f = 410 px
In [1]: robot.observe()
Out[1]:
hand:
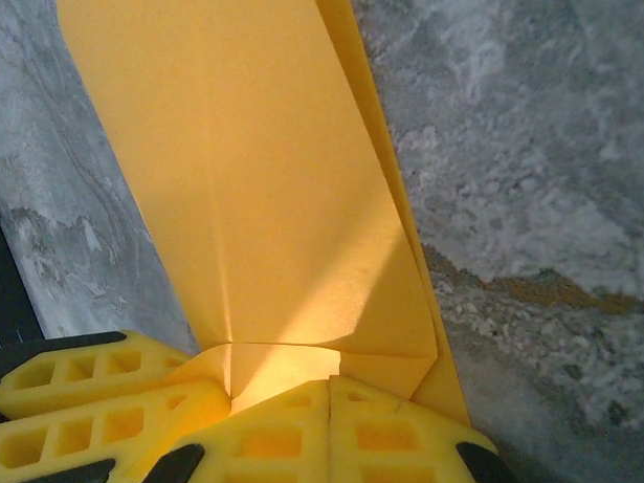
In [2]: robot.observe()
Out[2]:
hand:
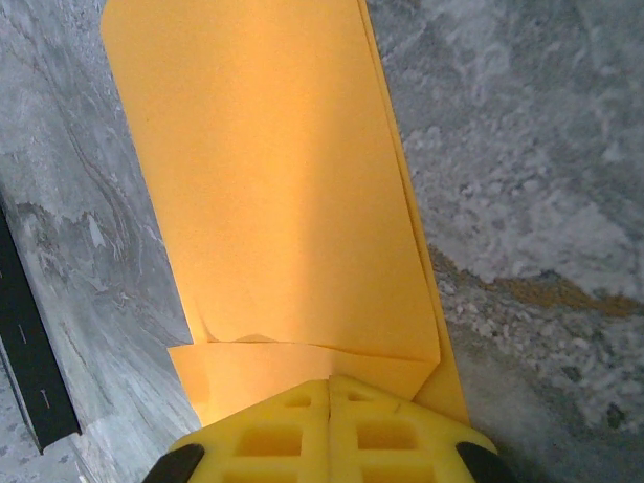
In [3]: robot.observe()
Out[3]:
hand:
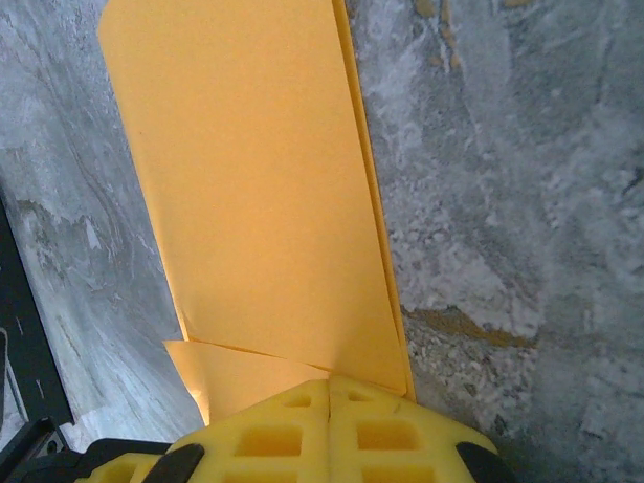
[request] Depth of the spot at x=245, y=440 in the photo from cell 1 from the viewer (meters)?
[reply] Around 0.068 m
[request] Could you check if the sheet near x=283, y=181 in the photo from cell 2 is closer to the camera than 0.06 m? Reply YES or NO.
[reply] NO
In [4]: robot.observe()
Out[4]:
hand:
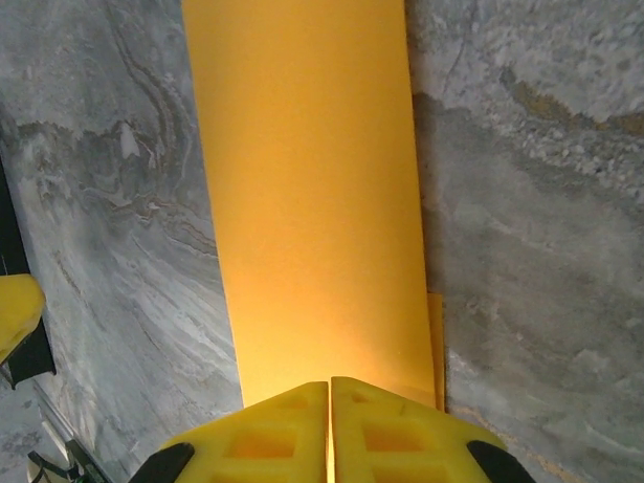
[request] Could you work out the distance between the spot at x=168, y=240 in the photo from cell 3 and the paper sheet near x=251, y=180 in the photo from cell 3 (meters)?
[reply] Around 0.060 m
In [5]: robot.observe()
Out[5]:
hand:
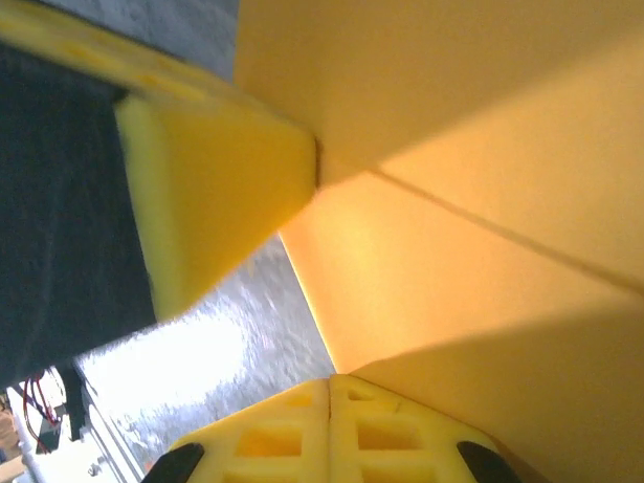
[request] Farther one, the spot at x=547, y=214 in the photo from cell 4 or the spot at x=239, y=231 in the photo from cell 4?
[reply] The spot at x=239, y=231 in the photo from cell 4
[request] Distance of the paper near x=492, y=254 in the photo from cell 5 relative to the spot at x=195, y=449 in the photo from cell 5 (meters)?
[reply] Around 0.055 m
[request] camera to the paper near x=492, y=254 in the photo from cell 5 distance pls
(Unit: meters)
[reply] Around 0.062 m
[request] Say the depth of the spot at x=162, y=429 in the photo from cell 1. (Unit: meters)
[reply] Around 0.108 m
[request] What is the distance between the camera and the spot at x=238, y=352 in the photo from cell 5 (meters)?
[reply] Around 0.123 m
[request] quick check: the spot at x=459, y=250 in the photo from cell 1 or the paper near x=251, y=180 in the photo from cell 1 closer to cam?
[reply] The spot at x=459, y=250 in the photo from cell 1
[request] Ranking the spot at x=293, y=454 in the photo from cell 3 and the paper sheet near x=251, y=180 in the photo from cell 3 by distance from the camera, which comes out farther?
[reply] The paper sheet near x=251, y=180 in the photo from cell 3
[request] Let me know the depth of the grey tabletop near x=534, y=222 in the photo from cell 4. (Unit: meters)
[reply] Around 0.081 m
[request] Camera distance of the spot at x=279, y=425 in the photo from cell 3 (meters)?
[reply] Around 0.071 m
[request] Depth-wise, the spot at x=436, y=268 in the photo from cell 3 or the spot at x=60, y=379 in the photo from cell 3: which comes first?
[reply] The spot at x=436, y=268 in the photo from cell 3
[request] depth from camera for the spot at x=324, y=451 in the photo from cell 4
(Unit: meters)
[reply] Around 0.063 m
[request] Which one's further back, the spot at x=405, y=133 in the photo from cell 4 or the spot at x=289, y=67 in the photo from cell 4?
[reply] The spot at x=289, y=67 in the photo from cell 4
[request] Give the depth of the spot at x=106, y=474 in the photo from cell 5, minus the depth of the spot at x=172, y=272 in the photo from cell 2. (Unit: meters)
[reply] 0.148 m
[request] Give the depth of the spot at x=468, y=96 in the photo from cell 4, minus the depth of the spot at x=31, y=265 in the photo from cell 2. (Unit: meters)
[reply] -0.332 m
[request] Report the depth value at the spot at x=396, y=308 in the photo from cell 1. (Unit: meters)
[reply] Around 0.073 m
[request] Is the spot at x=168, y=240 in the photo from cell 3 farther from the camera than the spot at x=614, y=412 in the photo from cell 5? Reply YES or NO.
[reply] YES
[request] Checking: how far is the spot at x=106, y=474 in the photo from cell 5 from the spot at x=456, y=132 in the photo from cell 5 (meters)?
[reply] Around 0.348 m
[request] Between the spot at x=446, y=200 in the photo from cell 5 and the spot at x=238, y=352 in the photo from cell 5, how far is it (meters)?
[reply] Around 0.084 m
